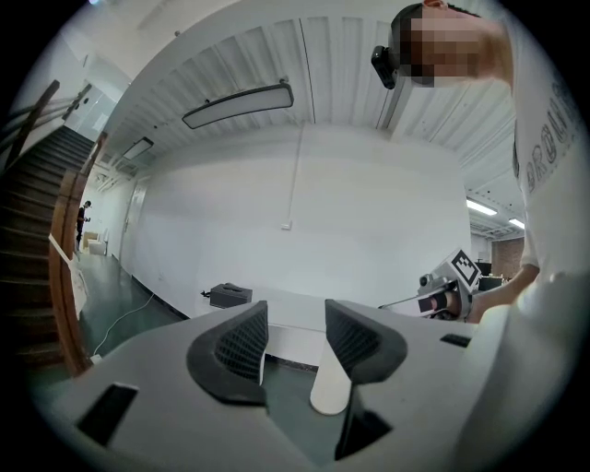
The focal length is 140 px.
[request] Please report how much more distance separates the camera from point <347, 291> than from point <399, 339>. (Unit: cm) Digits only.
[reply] 101
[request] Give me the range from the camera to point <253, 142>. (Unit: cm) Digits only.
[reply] 147
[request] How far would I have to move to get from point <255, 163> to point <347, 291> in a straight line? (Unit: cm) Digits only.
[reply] 156
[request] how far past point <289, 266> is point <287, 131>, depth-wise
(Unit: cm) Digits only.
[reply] 23
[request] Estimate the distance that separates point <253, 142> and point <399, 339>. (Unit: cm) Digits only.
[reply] 193
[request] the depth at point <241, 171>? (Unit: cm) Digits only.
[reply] 143
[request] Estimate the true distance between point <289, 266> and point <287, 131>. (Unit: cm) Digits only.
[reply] 150
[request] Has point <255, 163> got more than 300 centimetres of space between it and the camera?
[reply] no
